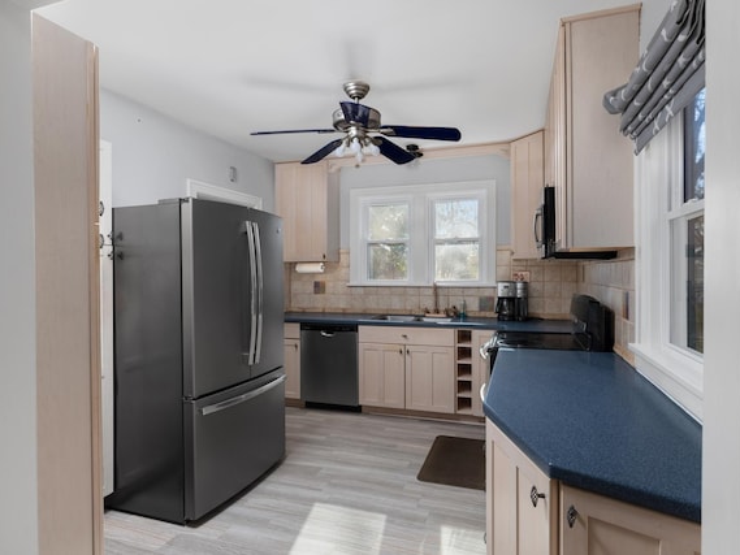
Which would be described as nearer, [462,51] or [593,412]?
[593,412]

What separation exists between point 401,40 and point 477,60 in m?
0.49

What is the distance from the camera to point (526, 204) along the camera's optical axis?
3.56 m

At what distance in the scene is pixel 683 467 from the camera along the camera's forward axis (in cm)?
92

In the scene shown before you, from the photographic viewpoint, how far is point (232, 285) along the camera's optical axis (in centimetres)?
243

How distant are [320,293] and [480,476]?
2.61m

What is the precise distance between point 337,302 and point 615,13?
3.46 meters

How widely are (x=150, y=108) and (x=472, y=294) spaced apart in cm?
311

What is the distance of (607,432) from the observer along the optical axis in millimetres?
1128

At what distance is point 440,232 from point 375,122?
196 cm

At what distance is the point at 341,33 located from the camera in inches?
80.8

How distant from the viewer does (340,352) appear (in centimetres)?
390

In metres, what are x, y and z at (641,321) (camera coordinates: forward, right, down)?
(1.74, 1.17, 0.19)

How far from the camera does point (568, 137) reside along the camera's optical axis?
72.5 inches

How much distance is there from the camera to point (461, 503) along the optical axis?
237 centimetres

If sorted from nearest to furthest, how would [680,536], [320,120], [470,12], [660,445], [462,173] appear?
[680,536] → [660,445] → [470,12] → [320,120] → [462,173]

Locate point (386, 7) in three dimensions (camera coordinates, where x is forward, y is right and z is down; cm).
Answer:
(186, 8, -121)

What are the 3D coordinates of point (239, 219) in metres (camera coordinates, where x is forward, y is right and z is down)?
(2.50, -0.77, -0.35)

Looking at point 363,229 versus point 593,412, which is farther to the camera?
point 363,229

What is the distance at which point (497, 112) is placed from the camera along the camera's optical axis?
3.07 m

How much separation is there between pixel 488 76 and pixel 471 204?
67.4 inches

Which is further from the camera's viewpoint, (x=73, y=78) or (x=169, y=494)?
(x=169, y=494)

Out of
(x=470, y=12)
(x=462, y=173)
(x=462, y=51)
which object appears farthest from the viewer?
(x=462, y=173)
